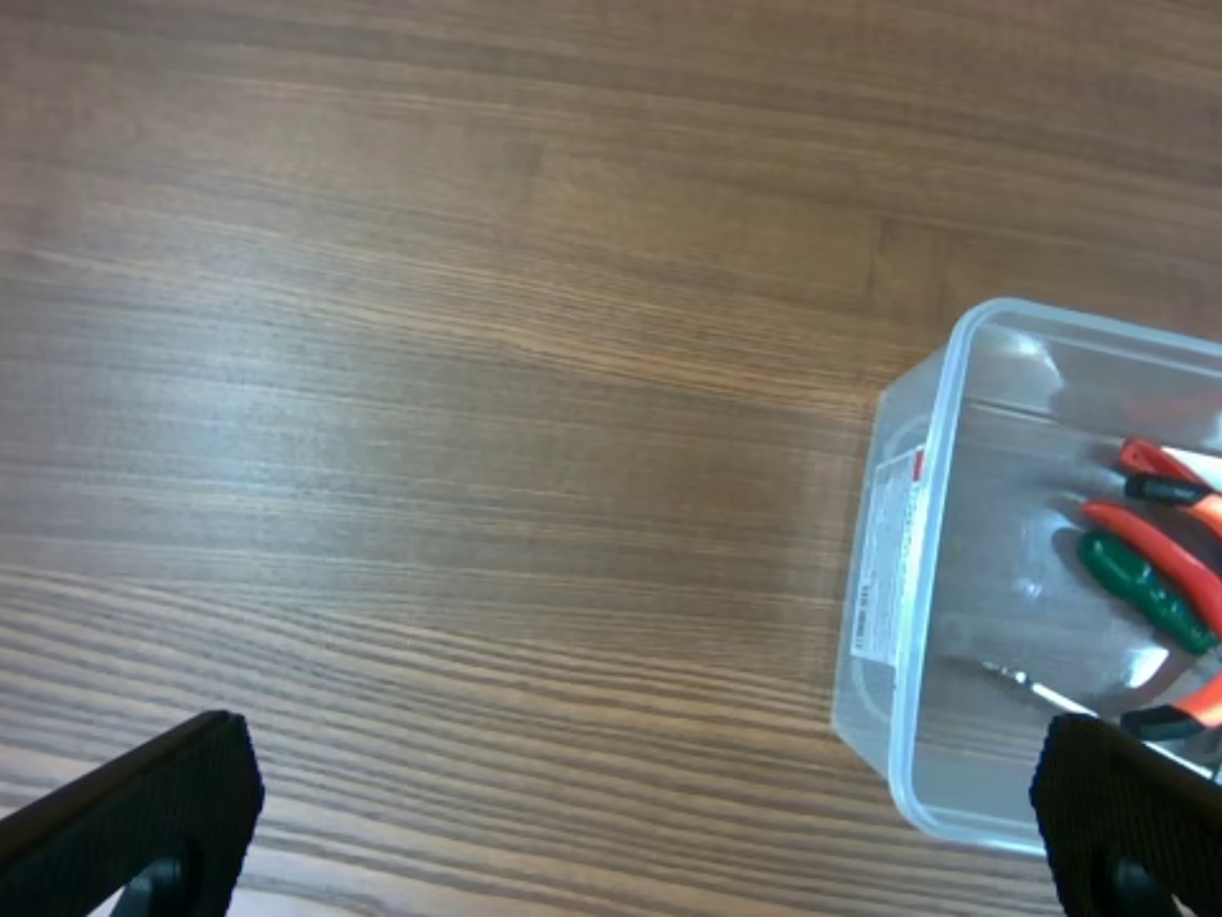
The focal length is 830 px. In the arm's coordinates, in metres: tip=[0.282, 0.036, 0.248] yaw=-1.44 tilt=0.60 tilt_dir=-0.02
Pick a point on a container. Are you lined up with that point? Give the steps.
Container: pixel (976, 500)
Going straight down, the gripper lands at: (586, 619)
Offset right in the image: about 0.177 m
Offset up in the image: about 0.055 m
Image right, in the arm's axes = (cos(yaw), sin(yaw)) = (cos(-1.44), sin(-1.44)) = (0.130, -0.991)
Image up, in the arm's axes = (-sin(yaw), cos(yaw)) = (0.991, 0.130)
Move = offset right * image right + offset up * image up = 0.177 * (0.130, -0.991) + 0.055 * (0.991, 0.130) = (0.078, -0.168) m
Goal = tip + move = (0.282, 0.036) + (0.078, -0.168) = (0.360, -0.132) m
Length of the move = sqrt(0.078^2 + (-0.168)^2) = 0.185 m
Lined up (within 0.02 m)? 0.185 >= 0.02, so no
